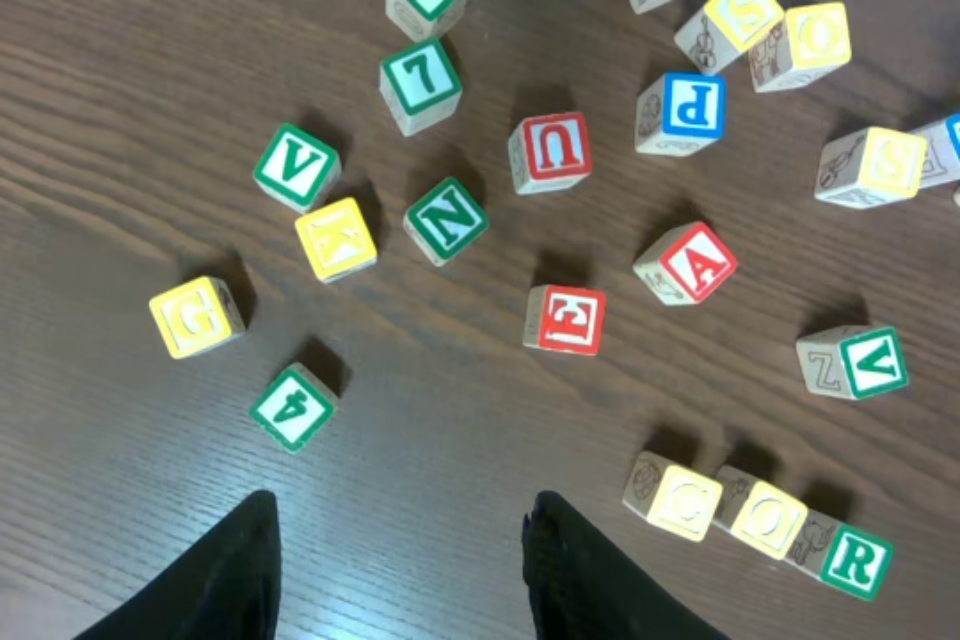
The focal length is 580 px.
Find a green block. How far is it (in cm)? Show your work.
Location: (294, 409)
Edges: (271, 433), (319, 380)
Apparent span = √((319 − 271)² + (433 − 380)²) = 72 px
Real span ≈ 3.2 cm
Depth = focal length × real span / apparent span = 580 × 3.2 / 72 = 25.8 cm
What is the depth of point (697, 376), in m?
0.304
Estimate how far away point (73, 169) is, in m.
0.293
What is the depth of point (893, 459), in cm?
30.7
